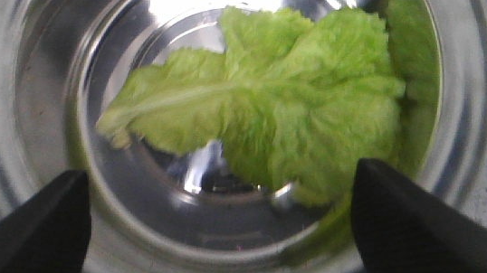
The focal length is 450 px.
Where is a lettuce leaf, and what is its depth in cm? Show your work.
Location: (300, 95)
Endpoints: (169, 57), (399, 127)
Size in the image = sqrt((399 - 169)**2 + (127 - 57)**2) = 240 px
Actual size ~ 13.8 cm
Depth = focal length * actual size / size in the image = 450 * 13.8 / 240 = 25.9 cm
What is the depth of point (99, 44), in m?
0.29
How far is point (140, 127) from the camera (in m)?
0.26
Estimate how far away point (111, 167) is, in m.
0.25
